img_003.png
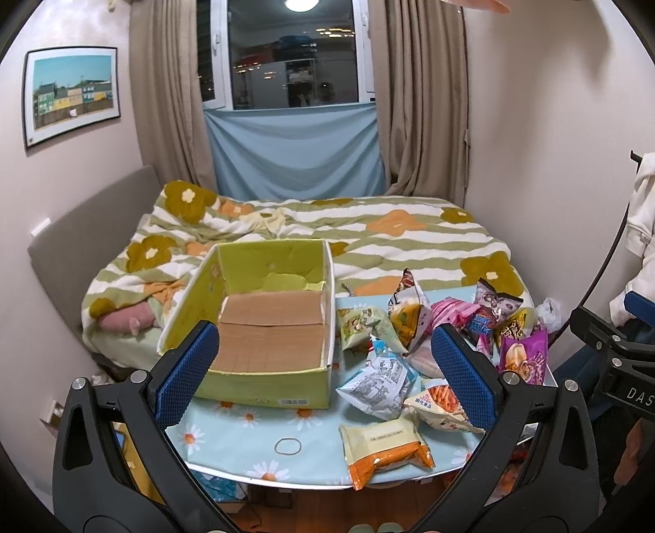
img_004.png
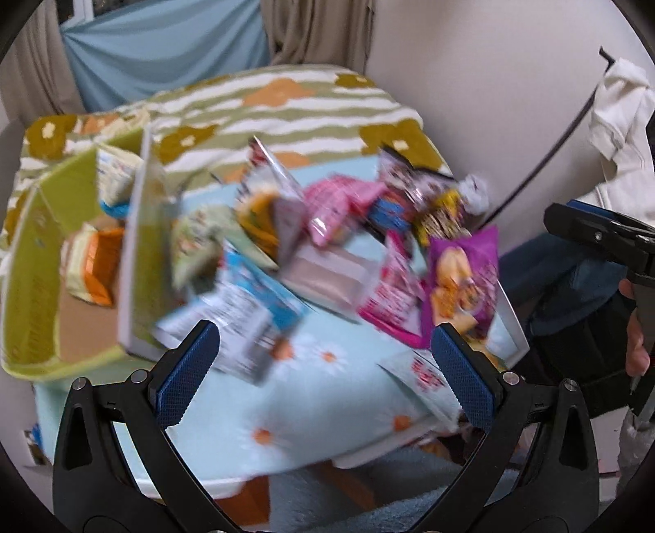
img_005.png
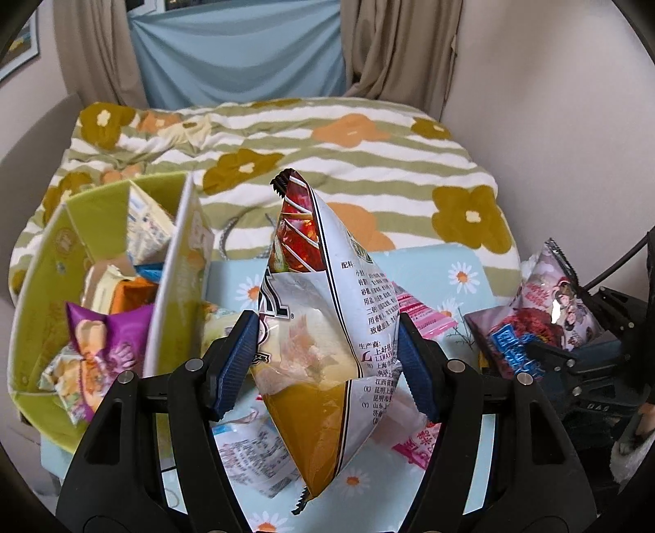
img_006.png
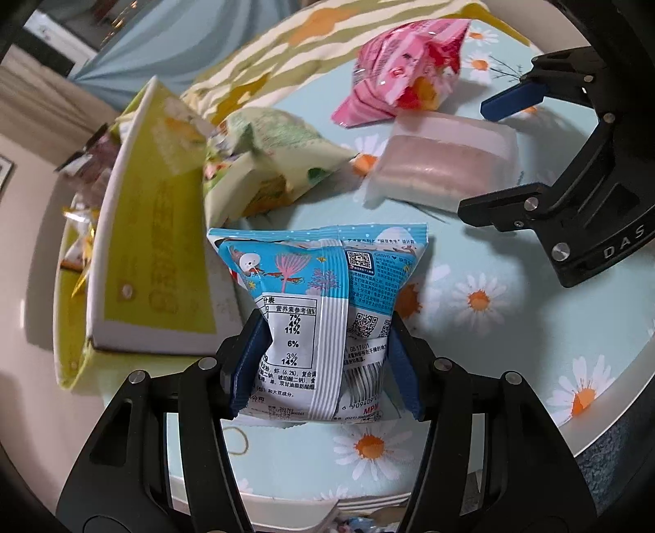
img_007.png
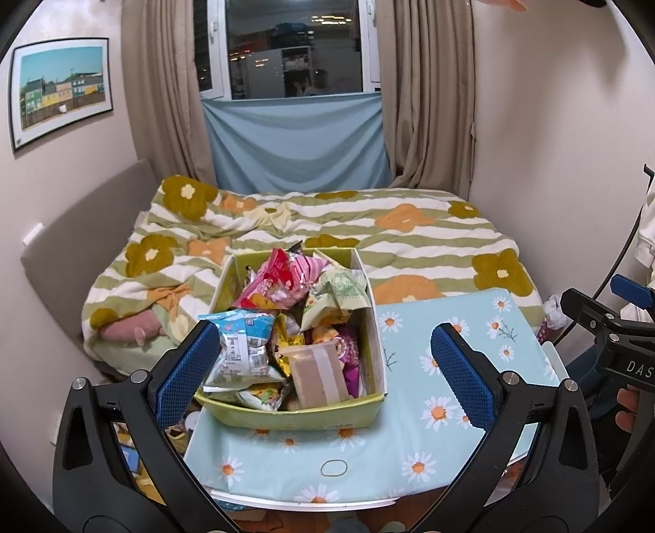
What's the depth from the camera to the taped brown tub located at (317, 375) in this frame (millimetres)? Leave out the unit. 307
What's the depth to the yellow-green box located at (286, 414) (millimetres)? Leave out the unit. 242
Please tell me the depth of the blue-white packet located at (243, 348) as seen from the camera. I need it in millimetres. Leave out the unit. 292
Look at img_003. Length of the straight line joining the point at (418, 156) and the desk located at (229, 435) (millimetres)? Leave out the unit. 1547
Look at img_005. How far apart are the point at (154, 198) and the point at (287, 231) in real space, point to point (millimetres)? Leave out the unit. 258
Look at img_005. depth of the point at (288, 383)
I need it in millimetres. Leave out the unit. 92
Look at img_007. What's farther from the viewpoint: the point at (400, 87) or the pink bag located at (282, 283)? point at (400, 87)
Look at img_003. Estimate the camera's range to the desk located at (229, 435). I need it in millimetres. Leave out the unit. 293
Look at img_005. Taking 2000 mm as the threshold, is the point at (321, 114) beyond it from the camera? no
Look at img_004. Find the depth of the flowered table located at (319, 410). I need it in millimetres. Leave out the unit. 230
